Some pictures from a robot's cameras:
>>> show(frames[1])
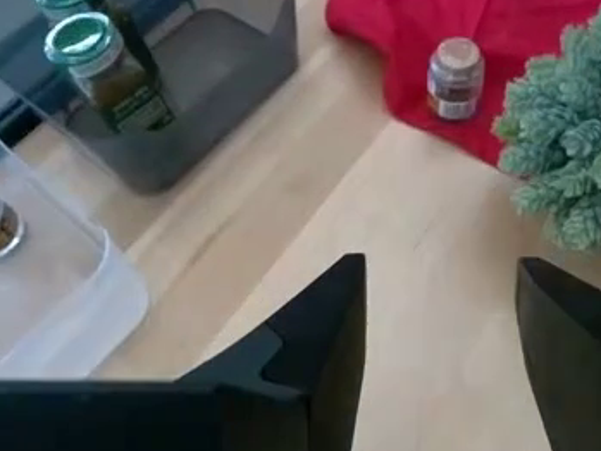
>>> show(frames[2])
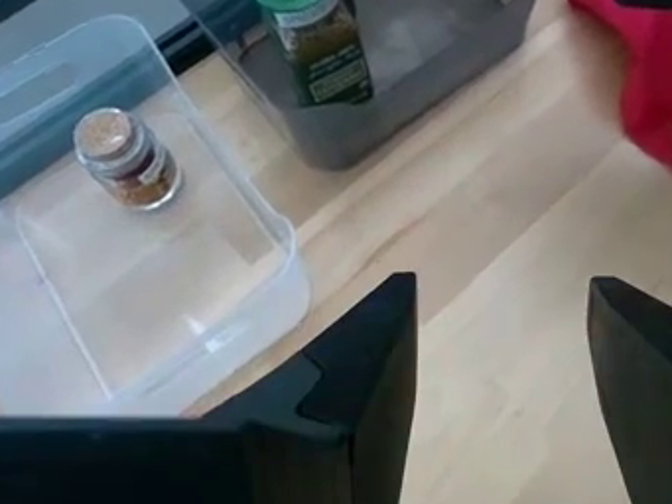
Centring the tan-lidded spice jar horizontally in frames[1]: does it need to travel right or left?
left

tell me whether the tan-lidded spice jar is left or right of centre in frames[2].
left

